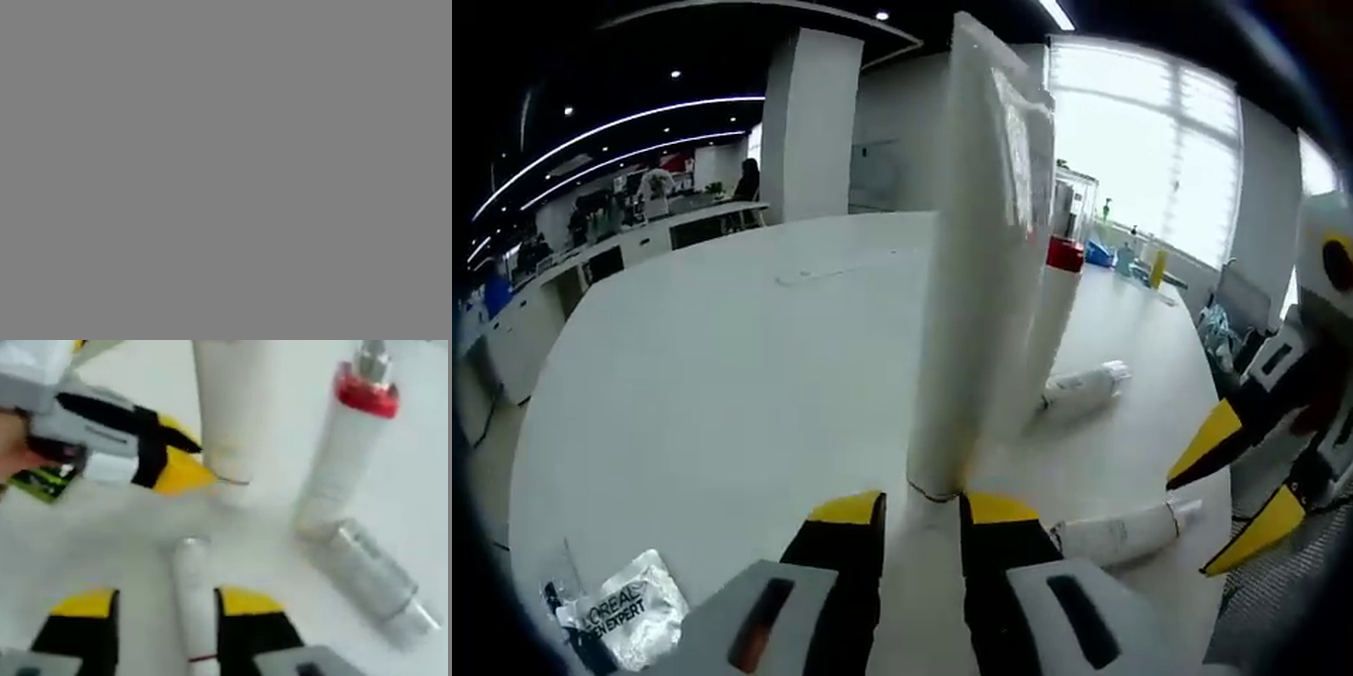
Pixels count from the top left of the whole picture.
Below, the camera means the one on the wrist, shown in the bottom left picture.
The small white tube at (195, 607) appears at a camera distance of 6.1 in.
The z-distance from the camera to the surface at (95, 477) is 5.6 in.
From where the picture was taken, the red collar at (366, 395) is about 4.5 in away.
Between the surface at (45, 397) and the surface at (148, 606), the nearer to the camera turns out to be the surface at (45, 397).
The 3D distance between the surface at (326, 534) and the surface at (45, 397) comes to 8.1 in.
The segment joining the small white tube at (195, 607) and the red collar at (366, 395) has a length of 5.9 in.
